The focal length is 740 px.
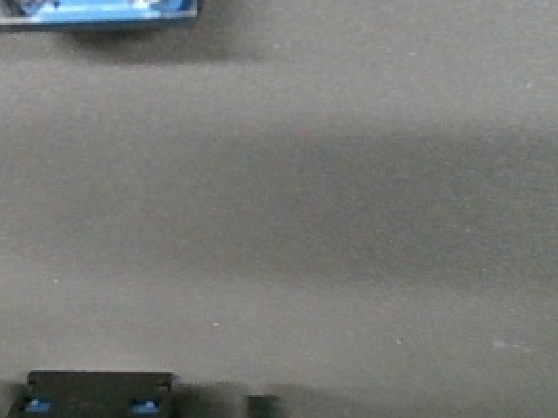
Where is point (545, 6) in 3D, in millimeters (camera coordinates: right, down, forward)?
(49, -38, 145)

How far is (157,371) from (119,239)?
0.102ft

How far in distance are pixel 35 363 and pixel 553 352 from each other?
111mm

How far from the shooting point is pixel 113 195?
148mm

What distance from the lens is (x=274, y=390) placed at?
164 mm

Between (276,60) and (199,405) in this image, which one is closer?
(276,60)

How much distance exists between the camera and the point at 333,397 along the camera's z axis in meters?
0.166

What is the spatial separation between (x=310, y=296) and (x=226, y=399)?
0.099 feet

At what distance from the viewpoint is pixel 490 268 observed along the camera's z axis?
0.160m

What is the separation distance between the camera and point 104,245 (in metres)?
0.151

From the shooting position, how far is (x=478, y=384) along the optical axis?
0.167 m

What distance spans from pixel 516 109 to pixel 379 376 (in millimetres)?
62

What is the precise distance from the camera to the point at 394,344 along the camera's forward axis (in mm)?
163

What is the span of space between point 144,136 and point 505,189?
7.3cm

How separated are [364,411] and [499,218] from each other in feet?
0.166

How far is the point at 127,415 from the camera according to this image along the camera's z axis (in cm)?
14.2

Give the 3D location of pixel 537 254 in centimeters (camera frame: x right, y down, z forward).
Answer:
(5.2, 0.9, 16.0)

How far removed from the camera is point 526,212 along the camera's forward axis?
0.157m

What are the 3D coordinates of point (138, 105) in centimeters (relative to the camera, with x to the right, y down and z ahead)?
(-2.8, -2.0, 14.3)
